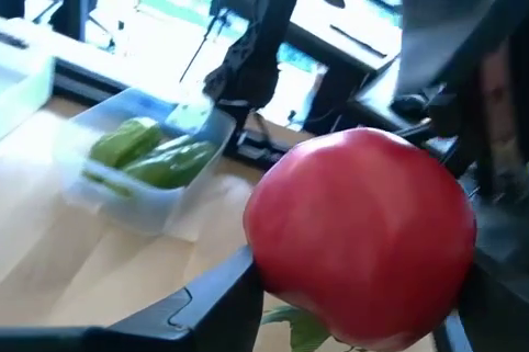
Input: gripper aperture needed for the tomato located at <360, 223> (centimeters)? Leave out the unit.
Output: 6.1
